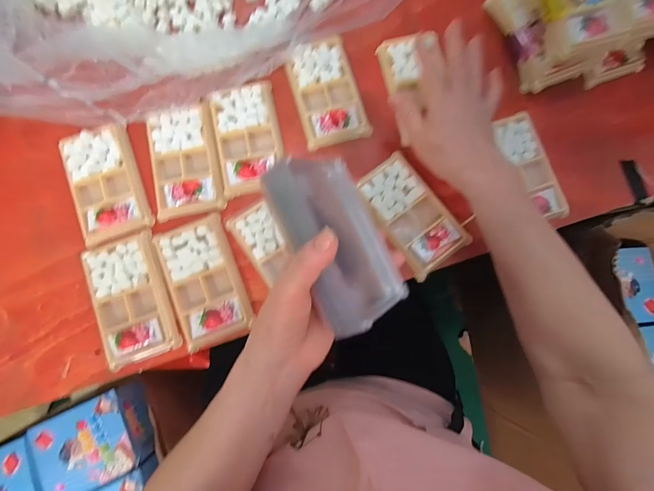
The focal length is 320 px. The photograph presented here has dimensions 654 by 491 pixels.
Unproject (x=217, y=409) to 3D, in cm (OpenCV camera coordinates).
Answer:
(-8.9, 13.4, 26.5)

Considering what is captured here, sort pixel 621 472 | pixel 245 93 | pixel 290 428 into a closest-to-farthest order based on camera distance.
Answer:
pixel 621 472 → pixel 290 428 → pixel 245 93

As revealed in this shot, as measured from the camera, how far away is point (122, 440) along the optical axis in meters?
0.598

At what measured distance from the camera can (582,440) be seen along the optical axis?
24.7cm

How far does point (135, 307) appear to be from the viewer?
36.4cm

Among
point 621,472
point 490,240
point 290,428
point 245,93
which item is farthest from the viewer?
point 245,93

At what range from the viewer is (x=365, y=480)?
0.742 feet

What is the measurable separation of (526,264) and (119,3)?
21.74 inches

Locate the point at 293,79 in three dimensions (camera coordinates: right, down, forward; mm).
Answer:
(-42, -209, 407)

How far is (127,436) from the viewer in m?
0.603

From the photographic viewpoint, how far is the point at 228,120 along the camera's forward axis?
15.54 inches

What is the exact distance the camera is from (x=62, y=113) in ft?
1.165

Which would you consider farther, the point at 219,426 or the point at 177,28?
the point at 177,28

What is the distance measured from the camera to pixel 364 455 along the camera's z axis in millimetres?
251

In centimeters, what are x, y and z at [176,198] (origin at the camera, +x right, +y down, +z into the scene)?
(-17.6, -5.5, 37.9)

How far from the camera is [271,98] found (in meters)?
0.405

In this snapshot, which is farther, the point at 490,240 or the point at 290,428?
the point at 290,428

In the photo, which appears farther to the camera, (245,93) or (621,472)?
(245,93)

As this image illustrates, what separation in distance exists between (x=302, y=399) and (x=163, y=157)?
0.326 metres

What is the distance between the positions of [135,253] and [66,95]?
0.175m

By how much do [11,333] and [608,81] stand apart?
2.547ft

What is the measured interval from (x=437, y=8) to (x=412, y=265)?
1.117 feet

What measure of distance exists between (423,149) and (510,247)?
12.9 cm
